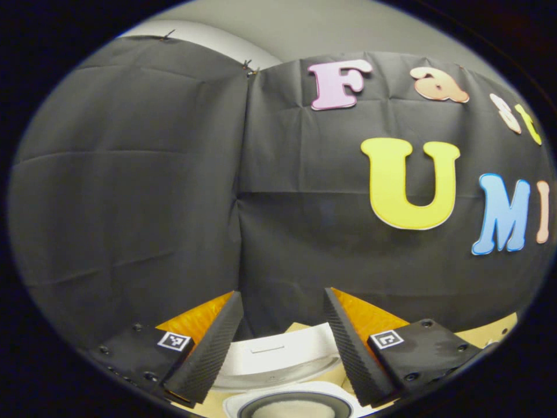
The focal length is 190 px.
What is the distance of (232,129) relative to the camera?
2.411 ft

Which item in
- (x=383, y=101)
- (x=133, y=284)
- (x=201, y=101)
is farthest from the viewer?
(x=201, y=101)

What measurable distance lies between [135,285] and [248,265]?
501 millimetres

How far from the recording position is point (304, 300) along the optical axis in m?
0.667

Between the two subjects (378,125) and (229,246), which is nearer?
(378,125)

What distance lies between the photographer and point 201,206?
0.660 metres

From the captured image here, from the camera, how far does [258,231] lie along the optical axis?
2.493 feet

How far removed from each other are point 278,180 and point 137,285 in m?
0.706

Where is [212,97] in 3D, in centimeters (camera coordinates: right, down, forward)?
(-29.1, -55.1, 63.3)

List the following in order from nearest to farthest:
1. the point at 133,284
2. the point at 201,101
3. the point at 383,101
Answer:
the point at 133,284 < the point at 383,101 < the point at 201,101

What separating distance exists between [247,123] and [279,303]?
94.5cm

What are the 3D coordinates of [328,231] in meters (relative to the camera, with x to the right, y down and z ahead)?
(0.173, 0.088, 0.623)

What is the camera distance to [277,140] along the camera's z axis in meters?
0.721

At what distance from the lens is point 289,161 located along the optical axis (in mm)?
692

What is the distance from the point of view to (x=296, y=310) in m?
0.685

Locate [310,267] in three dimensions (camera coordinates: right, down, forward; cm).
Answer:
(11.8, 25.0, 65.5)

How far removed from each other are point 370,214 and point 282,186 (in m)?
0.342

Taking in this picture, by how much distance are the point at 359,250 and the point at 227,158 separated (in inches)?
25.78

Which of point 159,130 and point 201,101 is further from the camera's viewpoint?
point 201,101

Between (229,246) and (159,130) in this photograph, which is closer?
(159,130)

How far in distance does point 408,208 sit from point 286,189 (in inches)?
17.43

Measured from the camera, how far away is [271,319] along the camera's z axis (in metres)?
0.747

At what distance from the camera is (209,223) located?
688 millimetres
